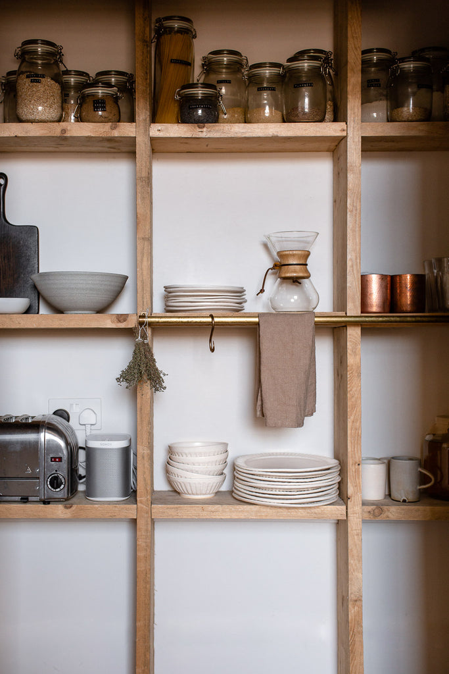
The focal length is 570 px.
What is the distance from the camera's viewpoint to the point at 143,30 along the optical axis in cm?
168

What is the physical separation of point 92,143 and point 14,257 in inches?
17.9

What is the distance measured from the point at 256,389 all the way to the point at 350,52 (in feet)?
3.40

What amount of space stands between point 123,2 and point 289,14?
1.83ft

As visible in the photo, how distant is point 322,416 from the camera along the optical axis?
1.93m

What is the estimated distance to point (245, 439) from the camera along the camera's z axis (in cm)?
194

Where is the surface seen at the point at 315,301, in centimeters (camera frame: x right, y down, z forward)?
(28, -11, 173)

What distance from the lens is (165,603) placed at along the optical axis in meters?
1.93

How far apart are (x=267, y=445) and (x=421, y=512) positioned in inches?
20.7

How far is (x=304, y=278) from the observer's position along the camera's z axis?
5.66 ft

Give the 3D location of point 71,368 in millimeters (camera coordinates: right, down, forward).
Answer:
(-522, 107, 1941)

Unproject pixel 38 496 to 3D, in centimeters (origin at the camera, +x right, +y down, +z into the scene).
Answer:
(-55, 47, 168)

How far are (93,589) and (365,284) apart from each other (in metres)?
1.36

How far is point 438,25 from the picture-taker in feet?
6.27

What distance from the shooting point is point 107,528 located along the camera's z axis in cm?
195

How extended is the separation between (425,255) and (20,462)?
146 cm

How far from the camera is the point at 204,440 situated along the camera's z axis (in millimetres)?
1938

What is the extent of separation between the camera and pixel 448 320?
1659 mm
